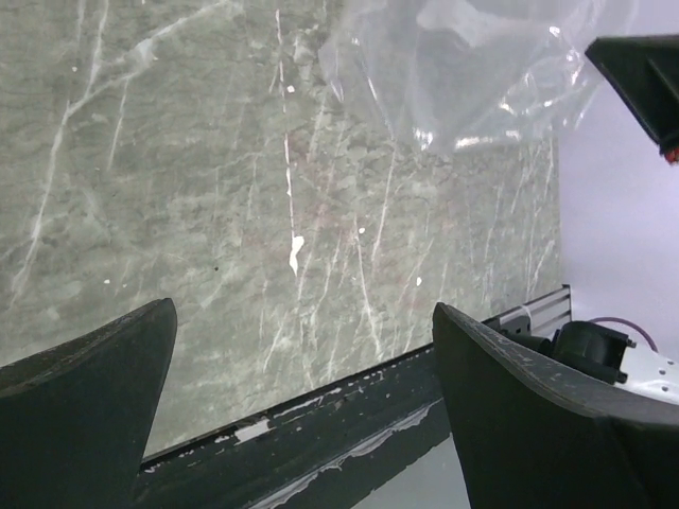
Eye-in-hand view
The estimated depth of the spot at (507, 296) from the camera is 657 mm.
In the depth comparison of the spot at (317, 106) and the spot at (157, 42), the closer one is the spot at (157, 42).
The estimated depth of the spot at (381, 397) from the camera is 457 mm.
The depth of the spot at (324, 253) minus the depth of the spot at (138, 31) comes out to 118 mm.
